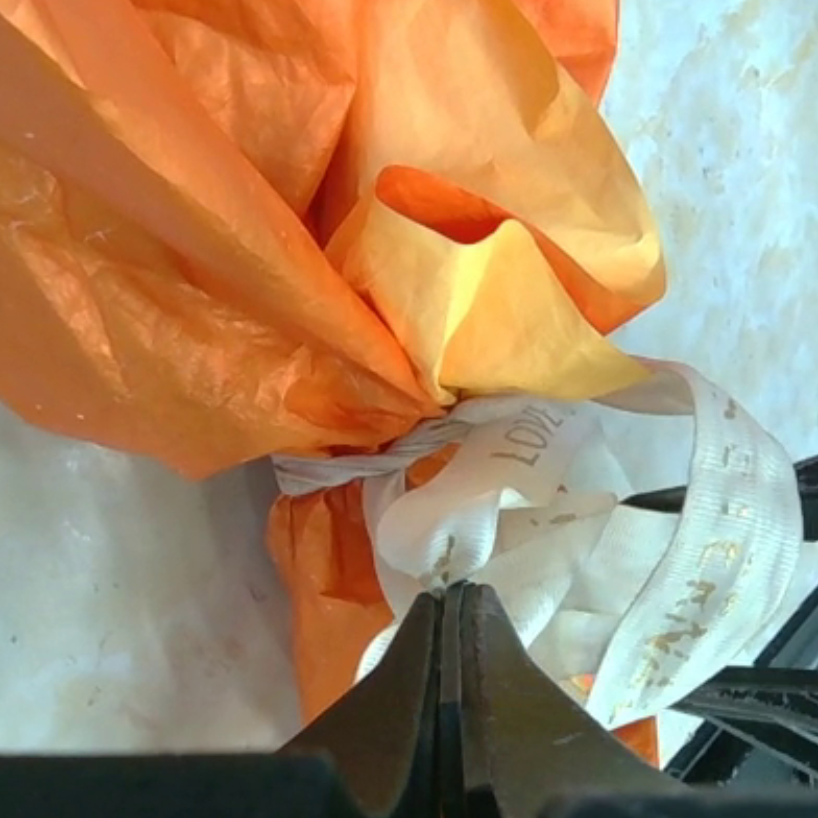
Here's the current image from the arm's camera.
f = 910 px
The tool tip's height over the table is 81 millimetres.
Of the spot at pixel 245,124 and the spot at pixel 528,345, the spot at pixel 245,124 is lower.
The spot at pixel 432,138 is 59 millimetres above the table.
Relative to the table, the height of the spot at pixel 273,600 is 0 millimetres.
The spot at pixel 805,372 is 0 millimetres above the table.
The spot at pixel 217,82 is 46 millimetres above the table.
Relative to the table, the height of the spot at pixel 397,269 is 77 millimetres.
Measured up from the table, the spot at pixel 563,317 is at 87 millimetres.
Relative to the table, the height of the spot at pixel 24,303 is 43 millimetres.
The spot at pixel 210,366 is 52 millimetres above the table.
